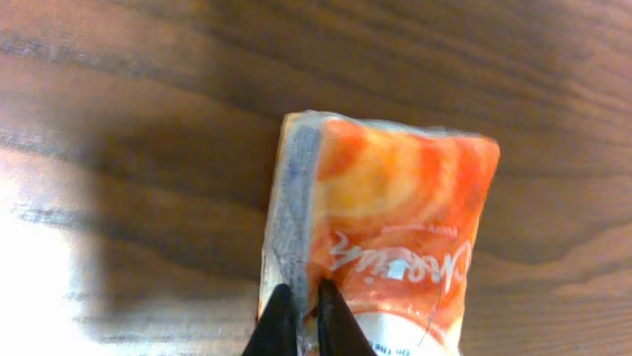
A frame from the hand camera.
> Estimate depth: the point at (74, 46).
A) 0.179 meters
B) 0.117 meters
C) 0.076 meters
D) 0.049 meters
C
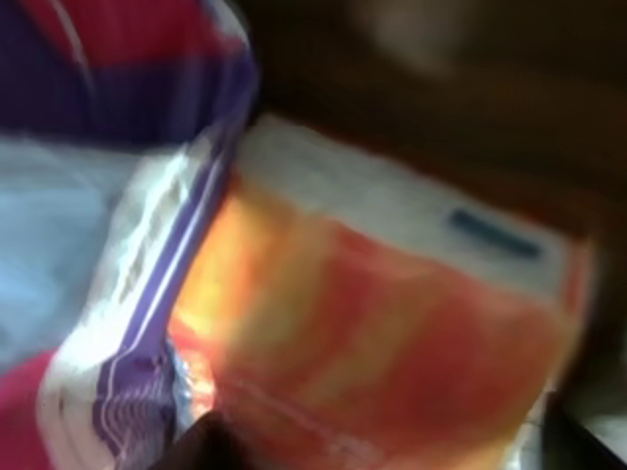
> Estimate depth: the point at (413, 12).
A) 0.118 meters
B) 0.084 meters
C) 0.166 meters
B
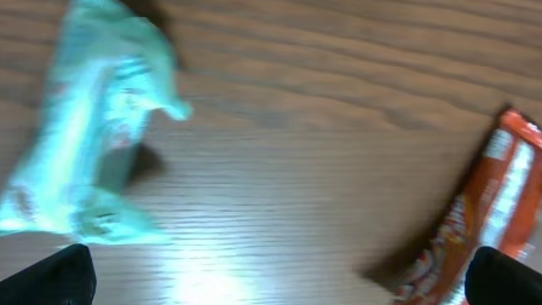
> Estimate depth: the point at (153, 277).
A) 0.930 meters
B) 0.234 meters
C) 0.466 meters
B
